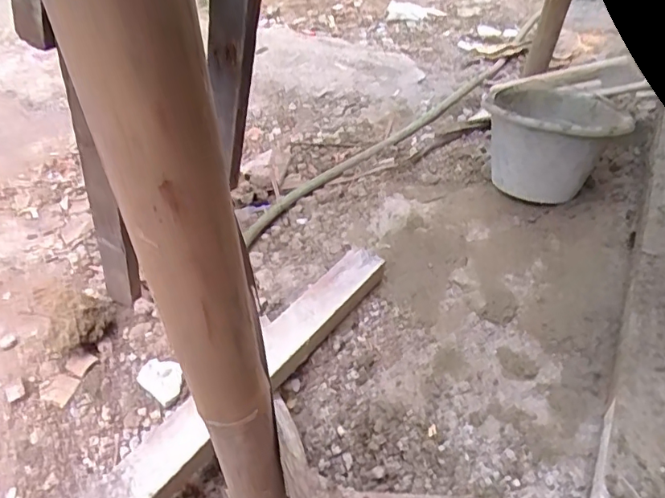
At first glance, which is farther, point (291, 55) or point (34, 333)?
point (291, 55)

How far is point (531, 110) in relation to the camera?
1.067 meters

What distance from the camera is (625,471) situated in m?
0.528

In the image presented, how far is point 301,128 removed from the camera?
131.2 centimetres

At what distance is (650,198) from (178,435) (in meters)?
0.754

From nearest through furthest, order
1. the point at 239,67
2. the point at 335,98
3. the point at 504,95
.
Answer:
the point at 239,67
the point at 504,95
the point at 335,98

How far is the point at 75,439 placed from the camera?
833 mm

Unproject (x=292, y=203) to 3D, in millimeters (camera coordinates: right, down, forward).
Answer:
(-84, -95, 1112)

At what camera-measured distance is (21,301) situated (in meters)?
1.037

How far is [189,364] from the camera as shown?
1.188ft

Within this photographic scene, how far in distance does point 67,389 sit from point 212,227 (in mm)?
740

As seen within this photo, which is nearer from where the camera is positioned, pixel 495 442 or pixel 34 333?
pixel 495 442

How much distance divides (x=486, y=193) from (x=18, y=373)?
0.900m

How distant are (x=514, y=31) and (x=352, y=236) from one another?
1.127 metres

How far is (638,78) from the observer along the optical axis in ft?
3.456

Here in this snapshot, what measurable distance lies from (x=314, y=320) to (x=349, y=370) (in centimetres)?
9.3

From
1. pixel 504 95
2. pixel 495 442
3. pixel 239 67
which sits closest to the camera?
pixel 495 442

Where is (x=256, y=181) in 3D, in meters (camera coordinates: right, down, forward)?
(-0.164, -0.144, 1.142)

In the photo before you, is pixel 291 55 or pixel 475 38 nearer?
pixel 291 55

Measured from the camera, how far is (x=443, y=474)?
680mm

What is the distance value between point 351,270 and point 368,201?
25.0 cm

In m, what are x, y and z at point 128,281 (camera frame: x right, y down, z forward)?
(-0.372, 0.059, 0.969)

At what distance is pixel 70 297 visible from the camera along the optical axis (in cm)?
92.0
